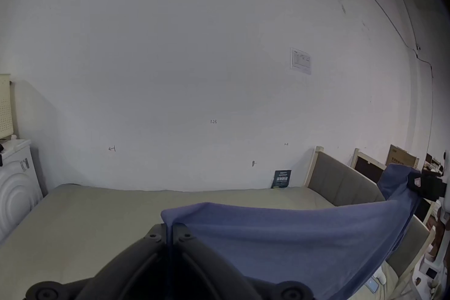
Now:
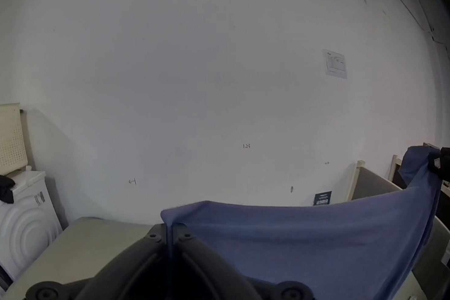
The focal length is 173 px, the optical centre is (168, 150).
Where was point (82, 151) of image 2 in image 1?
[67, 120]
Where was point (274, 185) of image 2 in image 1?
[237, 158]
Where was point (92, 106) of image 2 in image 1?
[81, 79]
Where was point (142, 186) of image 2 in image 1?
[120, 152]
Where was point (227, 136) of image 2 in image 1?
[196, 111]
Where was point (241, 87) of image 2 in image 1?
[212, 72]
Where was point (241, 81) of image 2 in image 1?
[212, 67]
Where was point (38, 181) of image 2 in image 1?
[24, 148]
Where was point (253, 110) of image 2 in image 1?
[220, 91]
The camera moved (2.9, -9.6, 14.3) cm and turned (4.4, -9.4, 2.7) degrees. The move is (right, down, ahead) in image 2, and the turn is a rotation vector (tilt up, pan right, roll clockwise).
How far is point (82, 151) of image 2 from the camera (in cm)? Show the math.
Same point in image 1: (67, 120)
Lens distortion: too large to triangulate
Depth: about 98.5 cm
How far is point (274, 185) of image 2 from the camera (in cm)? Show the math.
Same point in image 1: (237, 158)
Lens distortion: too large to triangulate
Depth: about 88.2 cm
